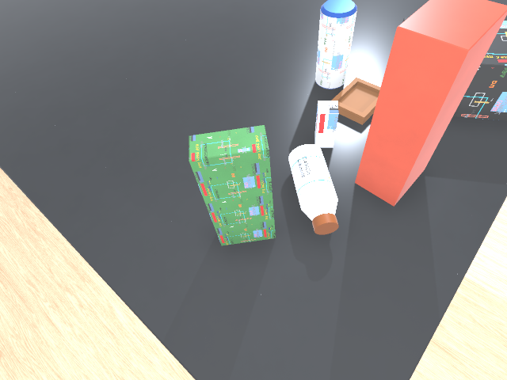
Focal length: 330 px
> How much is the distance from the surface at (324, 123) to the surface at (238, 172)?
about 0.210 m
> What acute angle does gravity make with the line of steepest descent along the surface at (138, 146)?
about 90 degrees
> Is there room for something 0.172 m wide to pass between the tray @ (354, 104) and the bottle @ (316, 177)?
no
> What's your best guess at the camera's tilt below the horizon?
about 55 degrees
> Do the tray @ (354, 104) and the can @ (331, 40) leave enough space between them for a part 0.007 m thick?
yes
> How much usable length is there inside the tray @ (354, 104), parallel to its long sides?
about 0.062 m
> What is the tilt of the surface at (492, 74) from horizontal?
about 90 degrees
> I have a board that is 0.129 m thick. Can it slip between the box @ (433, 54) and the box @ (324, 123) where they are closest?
no
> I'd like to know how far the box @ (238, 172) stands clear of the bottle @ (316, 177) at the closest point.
about 0.037 m
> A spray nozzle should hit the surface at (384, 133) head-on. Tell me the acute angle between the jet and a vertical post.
about 90 degrees
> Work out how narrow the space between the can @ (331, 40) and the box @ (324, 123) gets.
about 0.108 m
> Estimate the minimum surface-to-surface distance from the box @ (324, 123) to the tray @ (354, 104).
about 0.047 m
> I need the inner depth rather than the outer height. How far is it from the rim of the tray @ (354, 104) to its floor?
about 0.008 m
